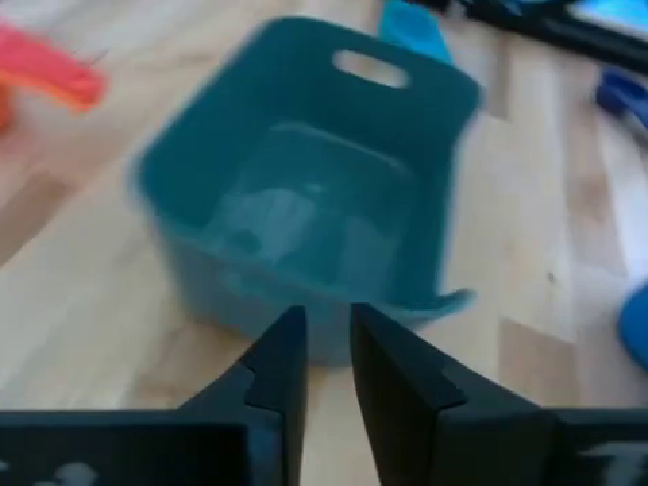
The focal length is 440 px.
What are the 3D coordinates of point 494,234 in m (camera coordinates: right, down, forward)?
(0.122, -0.006, 0.326)

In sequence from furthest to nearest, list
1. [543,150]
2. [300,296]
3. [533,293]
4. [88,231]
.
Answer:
[543,150]
[533,293]
[88,231]
[300,296]

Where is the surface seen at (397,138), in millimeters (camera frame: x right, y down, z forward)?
(55, -80, 340)

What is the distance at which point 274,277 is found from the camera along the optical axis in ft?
0.552

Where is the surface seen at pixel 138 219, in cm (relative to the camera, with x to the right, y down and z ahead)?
(-11.1, -1.4, 25.2)

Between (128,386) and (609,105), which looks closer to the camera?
(128,386)

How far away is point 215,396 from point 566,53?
2.240 feet

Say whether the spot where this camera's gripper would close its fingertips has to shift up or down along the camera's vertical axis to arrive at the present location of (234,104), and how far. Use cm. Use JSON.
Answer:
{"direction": "up", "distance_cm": 10.6}

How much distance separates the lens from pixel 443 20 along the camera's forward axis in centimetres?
57.3

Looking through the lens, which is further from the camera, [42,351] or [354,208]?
[354,208]

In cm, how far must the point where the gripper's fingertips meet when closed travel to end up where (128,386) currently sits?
13.2

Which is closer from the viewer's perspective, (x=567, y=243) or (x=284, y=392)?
(x=284, y=392)

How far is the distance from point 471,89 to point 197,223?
0.658 ft

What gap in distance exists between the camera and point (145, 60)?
35.4cm

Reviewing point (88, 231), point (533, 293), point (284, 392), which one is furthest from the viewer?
point (533, 293)

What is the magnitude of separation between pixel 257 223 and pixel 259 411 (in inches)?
8.79

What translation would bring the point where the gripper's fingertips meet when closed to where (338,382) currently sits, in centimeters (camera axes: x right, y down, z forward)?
(0.6, 5.1, 11.2)

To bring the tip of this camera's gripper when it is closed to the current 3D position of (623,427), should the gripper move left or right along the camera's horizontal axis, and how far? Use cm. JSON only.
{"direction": "right", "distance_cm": 2.3}

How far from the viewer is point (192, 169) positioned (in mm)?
229

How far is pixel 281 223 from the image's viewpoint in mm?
279

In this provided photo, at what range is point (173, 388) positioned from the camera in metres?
0.199

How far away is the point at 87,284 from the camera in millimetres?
218

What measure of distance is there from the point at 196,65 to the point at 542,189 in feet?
1.014

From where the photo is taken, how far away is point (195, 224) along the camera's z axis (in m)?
0.248

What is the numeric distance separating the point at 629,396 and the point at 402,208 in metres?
0.173

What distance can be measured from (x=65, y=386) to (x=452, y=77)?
294 millimetres

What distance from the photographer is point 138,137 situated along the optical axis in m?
0.295
